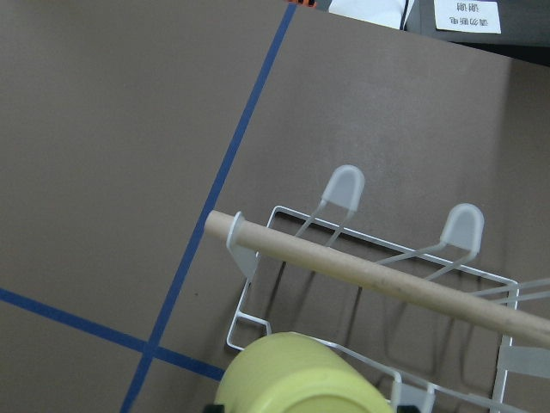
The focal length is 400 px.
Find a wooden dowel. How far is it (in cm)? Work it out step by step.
Position in the image: (306, 254)
Edges: (391, 295), (399, 271)
Size in the image = sqrt((399 - 391)**2 + (295 - 271)**2) = 25 px
True size ~ 1.2 cm
Depth = focal length * true size / size in the image = 400 * 1.2 / 25 = 19.2 cm
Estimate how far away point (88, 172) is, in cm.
39.9
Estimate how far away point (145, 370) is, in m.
0.34
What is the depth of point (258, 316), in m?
0.35
